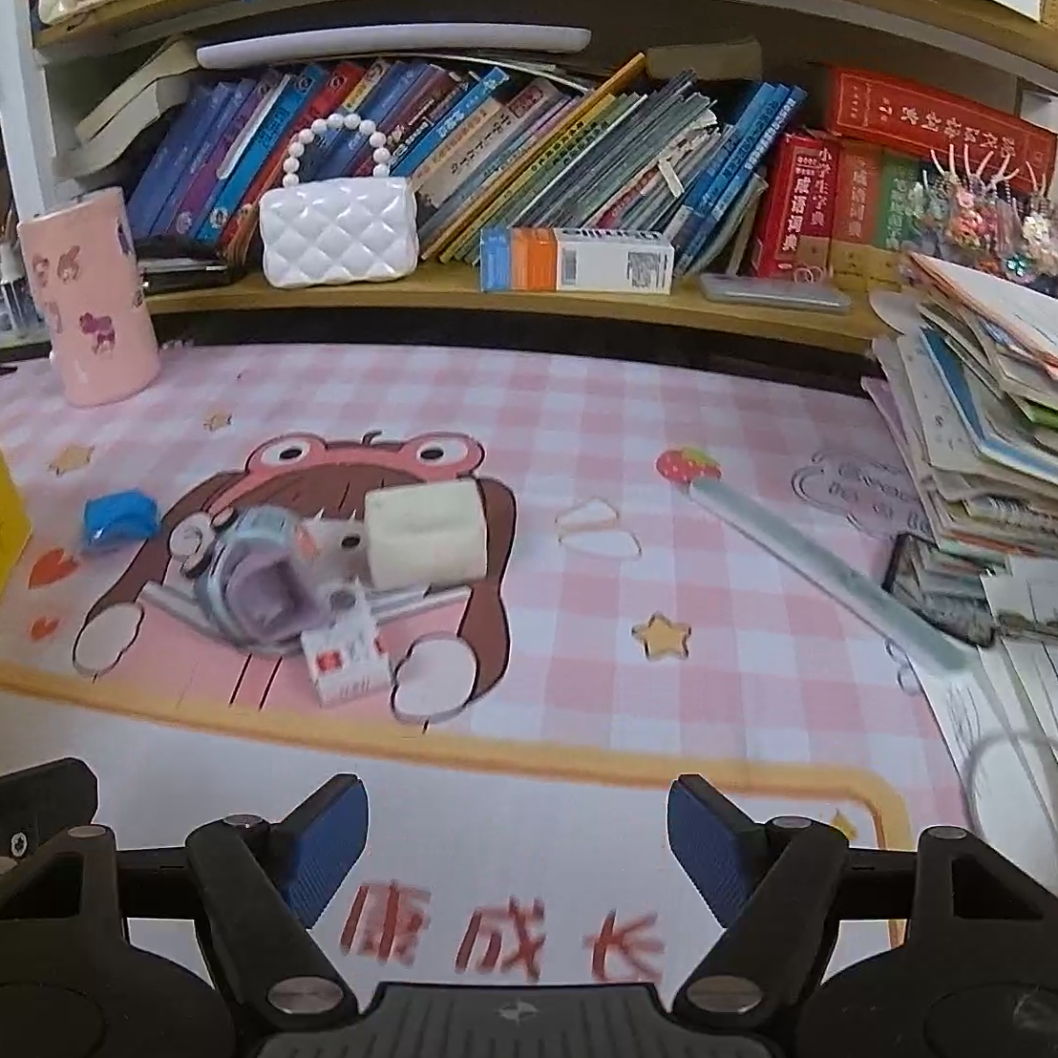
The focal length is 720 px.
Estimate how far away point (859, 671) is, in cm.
29.0
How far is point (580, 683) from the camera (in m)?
0.286
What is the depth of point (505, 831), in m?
0.239
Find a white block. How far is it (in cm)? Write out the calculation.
Pixel: (425, 534)
Endpoints: (368, 542), (485, 527)
Span in pixels = √((485 - 368)² + (542 - 527)²) = 118 px
Real span ≈ 5.3 cm
Depth = focal length · real span / span in pixels = 720 · 5.3 / 118 = 32.3 cm
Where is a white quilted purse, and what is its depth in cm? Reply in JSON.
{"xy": [329, 232], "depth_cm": 49.5}
